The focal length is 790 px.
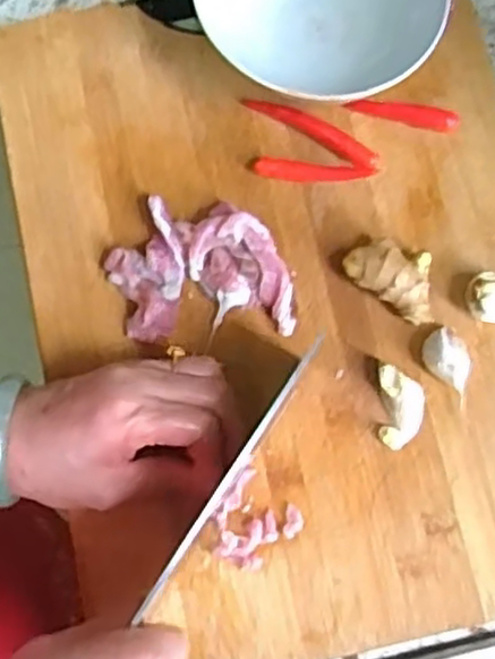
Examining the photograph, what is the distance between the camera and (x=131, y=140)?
0.471 meters

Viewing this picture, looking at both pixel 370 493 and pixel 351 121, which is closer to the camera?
pixel 370 493

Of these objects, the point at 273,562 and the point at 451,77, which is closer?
the point at 273,562

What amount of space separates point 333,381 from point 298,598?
0.116m

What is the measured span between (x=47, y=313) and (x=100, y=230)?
56 mm

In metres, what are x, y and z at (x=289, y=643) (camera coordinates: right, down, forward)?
(0.022, 0.162, 0.401)

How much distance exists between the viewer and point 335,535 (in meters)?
0.412

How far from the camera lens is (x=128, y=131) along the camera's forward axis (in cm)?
47.3

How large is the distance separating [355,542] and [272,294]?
141 millimetres

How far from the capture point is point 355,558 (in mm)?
408

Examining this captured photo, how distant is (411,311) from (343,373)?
0.163 feet

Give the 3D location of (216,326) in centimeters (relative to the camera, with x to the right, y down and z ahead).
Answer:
(-1.7, -0.1, 44.4)

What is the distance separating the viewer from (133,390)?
1.239ft

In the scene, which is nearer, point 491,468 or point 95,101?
point 491,468

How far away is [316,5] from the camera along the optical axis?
45.9 centimetres

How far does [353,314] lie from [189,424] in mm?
118

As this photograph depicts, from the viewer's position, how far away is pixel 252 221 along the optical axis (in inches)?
16.99

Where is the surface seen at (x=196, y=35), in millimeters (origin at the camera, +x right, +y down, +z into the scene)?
(-31, -178, 483)

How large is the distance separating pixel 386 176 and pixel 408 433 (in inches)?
5.87

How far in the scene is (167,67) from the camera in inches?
18.85

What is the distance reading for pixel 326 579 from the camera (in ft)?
1.335
